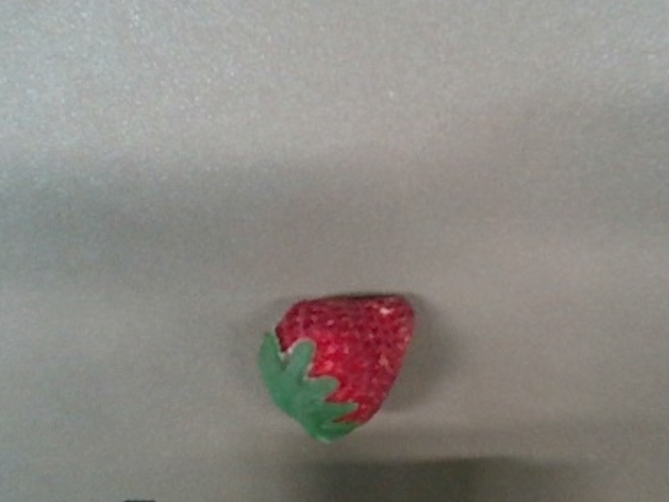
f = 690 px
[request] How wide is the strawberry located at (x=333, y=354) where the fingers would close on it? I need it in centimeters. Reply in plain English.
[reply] Maybe 2.9 cm.
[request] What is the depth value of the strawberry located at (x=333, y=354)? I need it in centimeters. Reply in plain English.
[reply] 14.8 cm.
